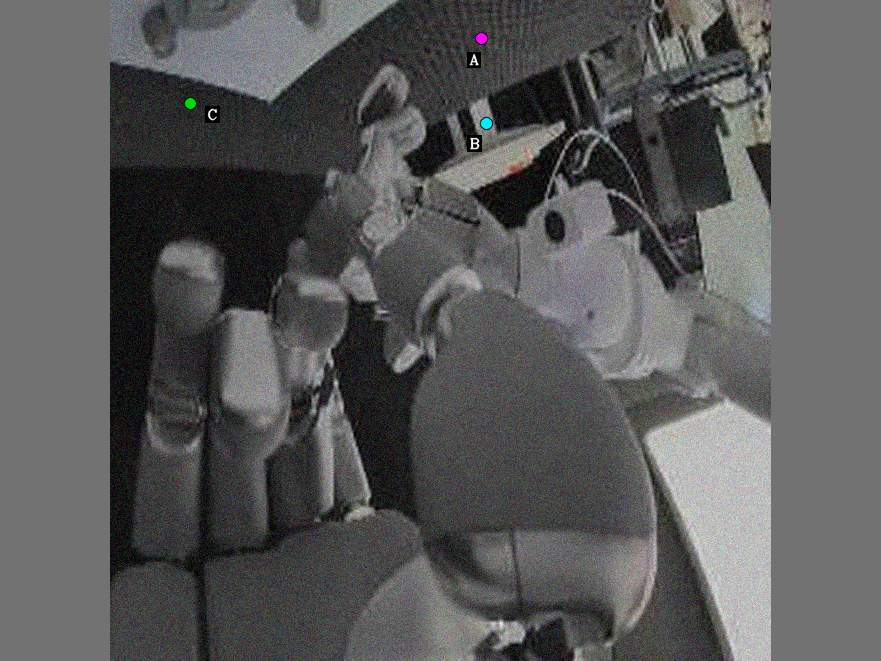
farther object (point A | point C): point A
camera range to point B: 123.6cm
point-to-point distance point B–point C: 121.4cm
